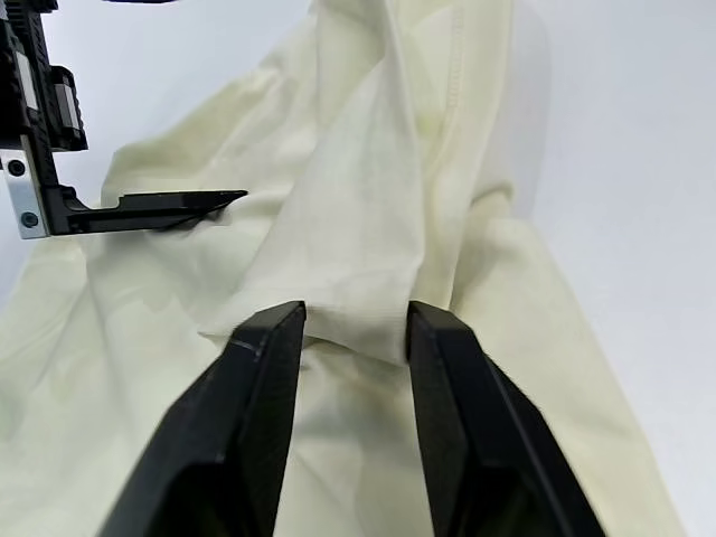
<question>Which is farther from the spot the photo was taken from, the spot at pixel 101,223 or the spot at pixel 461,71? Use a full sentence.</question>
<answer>Checking the spot at pixel 101,223 against the spot at pixel 461,71, the farther from the camera turns out to be the spot at pixel 101,223.</answer>
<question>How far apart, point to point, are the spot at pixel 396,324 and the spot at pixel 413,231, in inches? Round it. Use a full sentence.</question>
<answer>The real-world distance between the spot at pixel 396,324 and the spot at pixel 413,231 is approximately 1in.</answer>
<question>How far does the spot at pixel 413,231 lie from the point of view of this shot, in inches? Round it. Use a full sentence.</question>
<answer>The scene depth at the spot at pixel 413,231 is 4in.</answer>
